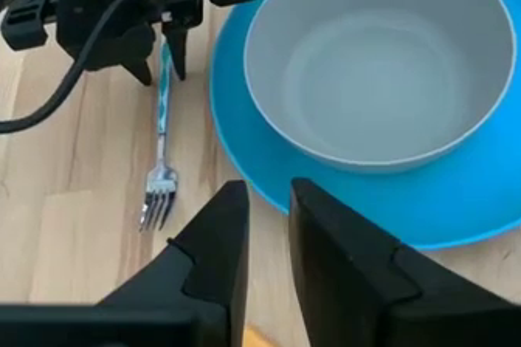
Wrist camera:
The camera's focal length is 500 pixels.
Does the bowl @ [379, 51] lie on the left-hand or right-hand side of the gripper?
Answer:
right
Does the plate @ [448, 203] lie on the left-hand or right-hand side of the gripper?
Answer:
right
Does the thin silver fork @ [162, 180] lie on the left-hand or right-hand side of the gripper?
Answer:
left
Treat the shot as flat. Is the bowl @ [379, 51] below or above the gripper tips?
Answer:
above
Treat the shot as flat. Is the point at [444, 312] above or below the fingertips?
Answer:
below
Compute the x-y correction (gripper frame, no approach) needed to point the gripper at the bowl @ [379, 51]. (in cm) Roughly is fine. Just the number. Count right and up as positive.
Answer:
(11, -3)
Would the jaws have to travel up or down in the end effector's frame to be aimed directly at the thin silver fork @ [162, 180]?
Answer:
down
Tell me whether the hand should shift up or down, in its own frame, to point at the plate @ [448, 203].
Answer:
down
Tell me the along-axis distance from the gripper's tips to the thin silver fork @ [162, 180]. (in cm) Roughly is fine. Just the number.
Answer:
23
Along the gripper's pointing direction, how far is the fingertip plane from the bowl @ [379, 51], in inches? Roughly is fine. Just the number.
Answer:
10
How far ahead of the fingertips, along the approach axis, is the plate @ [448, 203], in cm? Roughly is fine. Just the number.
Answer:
17
